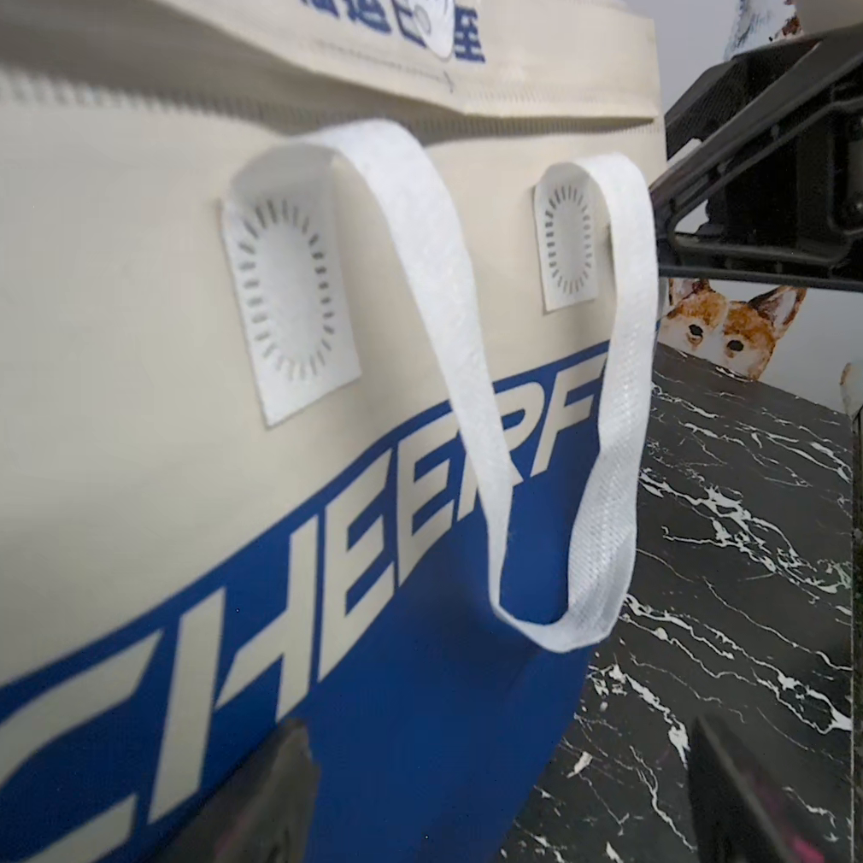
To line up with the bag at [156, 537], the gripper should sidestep left.
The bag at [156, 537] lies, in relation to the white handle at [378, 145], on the left side of it in the image.
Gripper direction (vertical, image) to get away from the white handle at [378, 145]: down.
